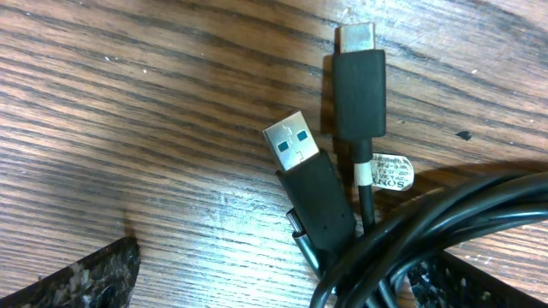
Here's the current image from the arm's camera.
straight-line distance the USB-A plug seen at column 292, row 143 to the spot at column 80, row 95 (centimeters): 6.0
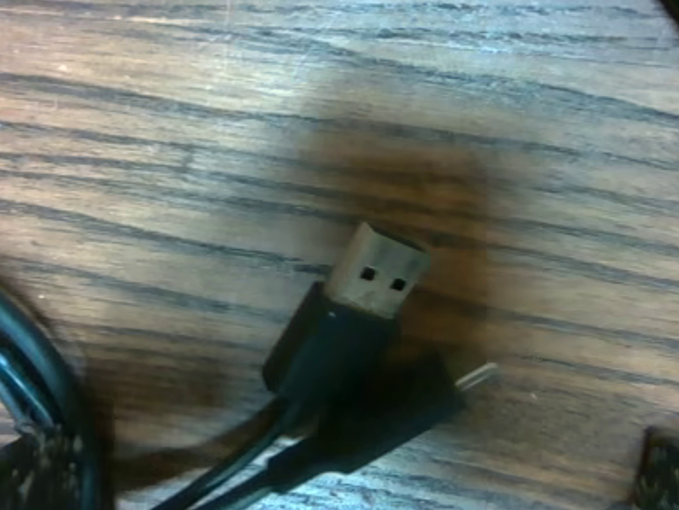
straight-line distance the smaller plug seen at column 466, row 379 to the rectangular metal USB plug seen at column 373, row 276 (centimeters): 2.5
